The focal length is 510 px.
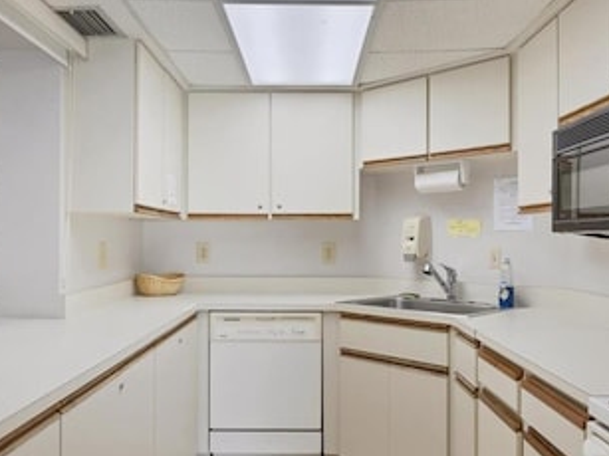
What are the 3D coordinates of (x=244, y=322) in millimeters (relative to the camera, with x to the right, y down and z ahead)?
(-336, 536, 2855)

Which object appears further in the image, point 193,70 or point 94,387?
point 193,70

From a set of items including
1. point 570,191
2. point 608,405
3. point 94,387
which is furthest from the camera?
point 570,191

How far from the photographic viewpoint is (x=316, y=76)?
295 centimetres

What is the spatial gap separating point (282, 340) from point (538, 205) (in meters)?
1.49

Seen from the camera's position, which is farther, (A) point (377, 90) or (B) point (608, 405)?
(A) point (377, 90)

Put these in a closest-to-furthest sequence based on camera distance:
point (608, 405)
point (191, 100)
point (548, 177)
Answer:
point (608, 405) → point (548, 177) → point (191, 100)

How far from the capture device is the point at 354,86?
3.10 meters

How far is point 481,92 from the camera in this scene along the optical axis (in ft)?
8.59

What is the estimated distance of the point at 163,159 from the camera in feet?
9.34

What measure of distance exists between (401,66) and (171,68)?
1248mm

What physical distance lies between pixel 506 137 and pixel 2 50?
2.34 m

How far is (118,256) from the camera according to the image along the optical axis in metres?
3.02

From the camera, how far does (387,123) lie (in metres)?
3.00

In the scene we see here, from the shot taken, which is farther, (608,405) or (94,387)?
(94,387)

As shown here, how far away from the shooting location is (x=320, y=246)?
347 centimetres

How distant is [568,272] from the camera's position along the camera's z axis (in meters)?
2.39

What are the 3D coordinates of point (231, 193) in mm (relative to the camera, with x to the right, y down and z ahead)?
(-457, -210, 3186)

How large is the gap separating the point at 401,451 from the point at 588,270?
4.03 feet

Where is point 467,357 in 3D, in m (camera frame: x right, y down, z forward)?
(0.68, 0.55, 2.13)

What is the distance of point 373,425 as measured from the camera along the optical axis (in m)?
2.64

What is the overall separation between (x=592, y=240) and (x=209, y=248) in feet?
7.49

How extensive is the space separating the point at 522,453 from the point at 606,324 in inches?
30.5
